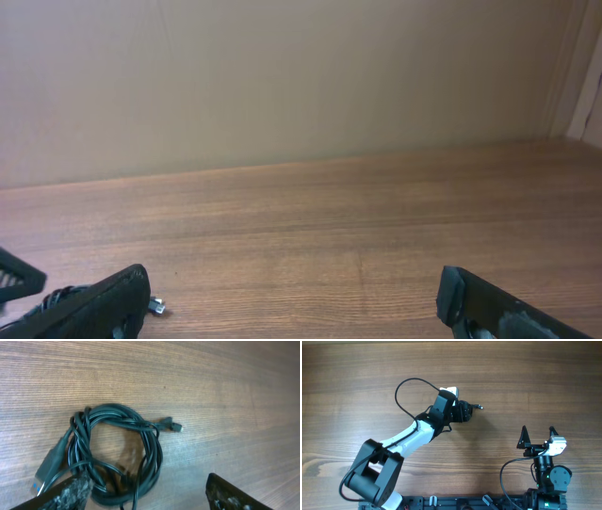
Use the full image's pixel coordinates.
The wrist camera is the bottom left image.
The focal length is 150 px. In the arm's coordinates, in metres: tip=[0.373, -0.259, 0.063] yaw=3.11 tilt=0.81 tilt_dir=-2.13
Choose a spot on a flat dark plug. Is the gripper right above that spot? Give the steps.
Flat dark plug: at (48, 466)
Where the gripper would land: (119, 472)
Offset right in the picture: about -0.060 m
Offset up in the picture: about 0.005 m
Picture right, in the arm's axes = (cos(yaw), sin(yaw)) = (cos(3.11), sin(3.11)) = (-1.000, 0.032)
Picture up, in the arm's axes = (-sin(yaw), cos(yaw)) = (-0.032, -1.000)
Move = offset right * picture right + offset up * picture up = -0.060 * (-1.000, 0.032) + 0.005 * (-0.032, -1.000) = (0.060, -0.007) m
New position = tip + move = (0.373, -0.259) + (0.060, -0.007) = (0.433, -0.266) m
Length of the move = sqrt(0.060^2 + (-0.007)^2) = 0.060 m
Lined up (within 0.02 m)? 0.060 >= 0.02, so no
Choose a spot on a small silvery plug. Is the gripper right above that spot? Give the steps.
Small silvery plug: at (176, 427)
Where the gripper would land: (119, 472)
Offset right in the picture: about 0.068 m
Offset up in the picture: about 0.051 m
Picture right, in the arm's axes = (cos(yaw), sin(yaw)) = (cos(3.11), sin(3.11)) = (-1.000, 0.032)
Picture up, in the arm's axes = (-sin(yaw), cos(yaw)) = (-0.032, -1.000)
Move = offset right * picture right + offset up * picture up = 0.068 * (-1.000, 0.032) + 0.051 * (-0.032, -1.000) = (-0.070, -0.049) m
New position = tip + move = (0.373, -0.259) + (-0.070, -0.049) = (0.303, -0.308) m
Length of the move = sqrt((-0.070)^2 + (-0.049)^2) = 0.085 m
Lined up (within 0.02 m)? 0.085 >= 0.02, so no
